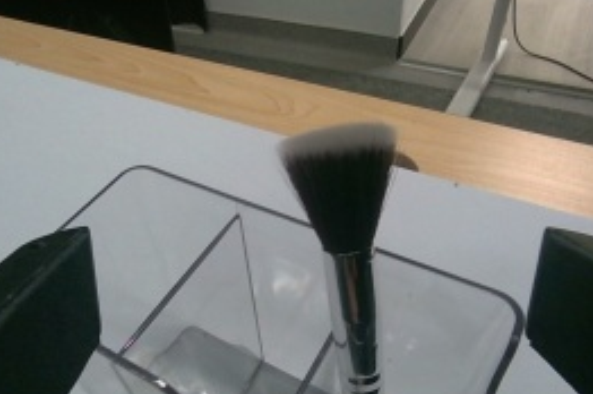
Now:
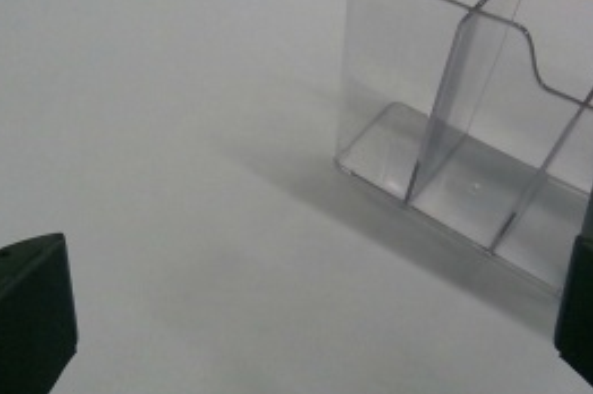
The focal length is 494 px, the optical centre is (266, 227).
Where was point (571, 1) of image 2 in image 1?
hidden
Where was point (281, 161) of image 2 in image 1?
out of view
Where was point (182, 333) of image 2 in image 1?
out of view
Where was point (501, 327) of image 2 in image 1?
out of view
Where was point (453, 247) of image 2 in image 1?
out of view
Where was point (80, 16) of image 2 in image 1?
out of view
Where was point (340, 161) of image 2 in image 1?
out of view
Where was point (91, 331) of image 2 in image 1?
out of view
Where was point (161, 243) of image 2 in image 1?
out of view
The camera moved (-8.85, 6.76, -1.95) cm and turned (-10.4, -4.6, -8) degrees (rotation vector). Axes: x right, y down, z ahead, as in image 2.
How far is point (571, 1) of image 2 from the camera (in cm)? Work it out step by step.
In image 1: hidden, so can't triangulate
Depth ~ 30.8 cm
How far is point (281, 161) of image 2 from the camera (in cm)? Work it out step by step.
In image 1: out of view, so can't triangulate
Depth ~ 24.7 cm
